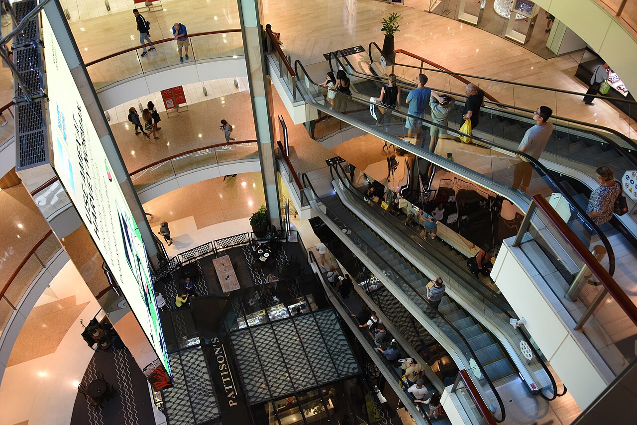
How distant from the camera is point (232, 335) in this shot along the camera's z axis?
39.8 feet

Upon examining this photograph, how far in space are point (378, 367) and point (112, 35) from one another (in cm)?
1046

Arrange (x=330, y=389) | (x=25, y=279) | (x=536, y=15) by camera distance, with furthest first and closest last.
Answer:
(x=536, y=15)
(x=330, y=389)
(x=25, y=279)

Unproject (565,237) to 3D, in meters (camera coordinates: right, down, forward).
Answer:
(2.55, 0.26, 5.04)

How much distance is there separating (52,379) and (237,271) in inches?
210

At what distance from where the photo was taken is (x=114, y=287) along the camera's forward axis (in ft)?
16.3

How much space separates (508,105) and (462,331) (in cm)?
431

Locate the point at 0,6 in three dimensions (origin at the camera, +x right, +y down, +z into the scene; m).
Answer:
(-2.76, -1.79, 4.23)

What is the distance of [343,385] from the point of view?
37.8ft

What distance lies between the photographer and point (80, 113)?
568cm

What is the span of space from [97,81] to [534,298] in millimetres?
9911

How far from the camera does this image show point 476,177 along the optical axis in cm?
756

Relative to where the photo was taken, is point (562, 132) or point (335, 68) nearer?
point (562, 132)

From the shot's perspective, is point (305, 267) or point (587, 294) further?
point (305, 267)

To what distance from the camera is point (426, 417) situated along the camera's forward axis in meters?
9.95

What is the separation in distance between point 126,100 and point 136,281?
20.8ft

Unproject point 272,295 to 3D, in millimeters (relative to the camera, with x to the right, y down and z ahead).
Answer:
(-1230, 2227, 13023)

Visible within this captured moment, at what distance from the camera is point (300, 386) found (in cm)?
1128

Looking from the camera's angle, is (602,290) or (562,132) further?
(562,132)

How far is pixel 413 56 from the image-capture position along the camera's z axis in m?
11.5

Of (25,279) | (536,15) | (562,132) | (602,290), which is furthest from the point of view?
(536,15)

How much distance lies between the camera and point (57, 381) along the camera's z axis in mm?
12094

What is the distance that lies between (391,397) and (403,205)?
15.7 ft
